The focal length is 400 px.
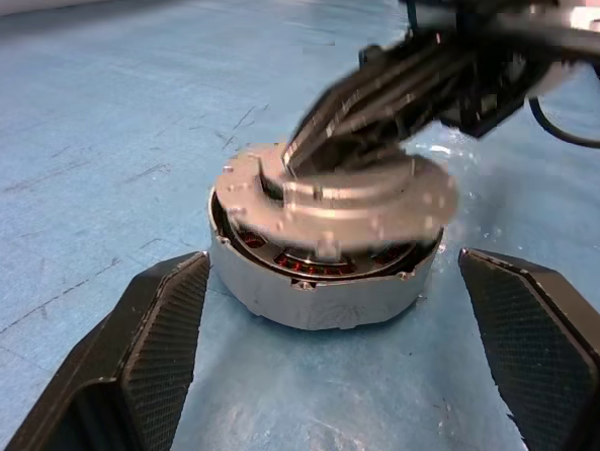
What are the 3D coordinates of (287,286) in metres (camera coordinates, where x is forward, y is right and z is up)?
(0.126, -0.004, -0.019)

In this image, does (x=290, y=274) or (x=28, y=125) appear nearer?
(x=290, y=274)

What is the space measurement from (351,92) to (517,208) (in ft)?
0.469

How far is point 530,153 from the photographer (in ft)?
0.900

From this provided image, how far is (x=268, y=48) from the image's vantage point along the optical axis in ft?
1.458

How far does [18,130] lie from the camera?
261 millimetres

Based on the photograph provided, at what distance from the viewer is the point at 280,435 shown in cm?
11.8

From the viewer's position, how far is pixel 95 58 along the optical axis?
37.9 centimetres

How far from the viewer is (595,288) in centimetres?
17.4

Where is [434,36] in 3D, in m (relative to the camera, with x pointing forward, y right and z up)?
(0.142, 0.048, 0.068)

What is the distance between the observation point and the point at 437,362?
14.0 centimetres

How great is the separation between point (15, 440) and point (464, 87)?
0.494 ft

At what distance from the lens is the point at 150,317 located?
70mm

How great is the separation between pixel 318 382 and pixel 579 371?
0.085m

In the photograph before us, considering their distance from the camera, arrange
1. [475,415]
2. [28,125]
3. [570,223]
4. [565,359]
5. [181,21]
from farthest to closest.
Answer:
[181,21] > [28,125] > [570,223] > [475,415] > [565,359]

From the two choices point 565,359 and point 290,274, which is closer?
point 565,359

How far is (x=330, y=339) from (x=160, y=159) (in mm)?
156

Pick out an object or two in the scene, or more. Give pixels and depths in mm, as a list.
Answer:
- silver motor housing [319, 290]: 124 mm
